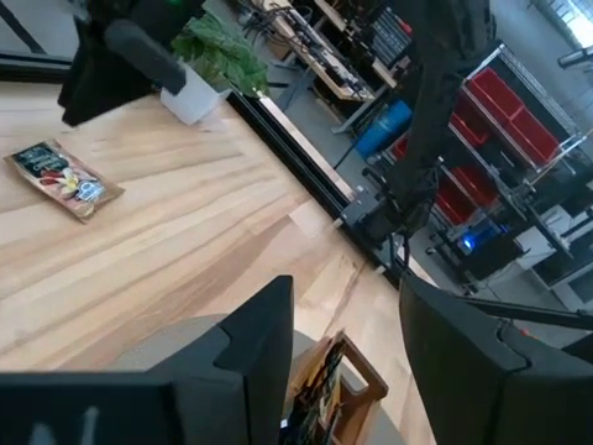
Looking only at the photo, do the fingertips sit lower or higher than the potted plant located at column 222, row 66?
The fingertips are lower in the photo.
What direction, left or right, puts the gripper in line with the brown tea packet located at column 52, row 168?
I'd say left.
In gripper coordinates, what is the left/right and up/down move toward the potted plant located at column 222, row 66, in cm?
Shift 12.0 centimeters to the left and 7.3 centimeters up.
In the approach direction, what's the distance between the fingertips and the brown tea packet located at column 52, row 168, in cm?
About 23.1 centimeters along the axis.
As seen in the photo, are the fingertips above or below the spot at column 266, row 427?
In the photo, the fingertips are above the spot at column 266, row 427.
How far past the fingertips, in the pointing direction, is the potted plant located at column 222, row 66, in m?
0.427 meters more.
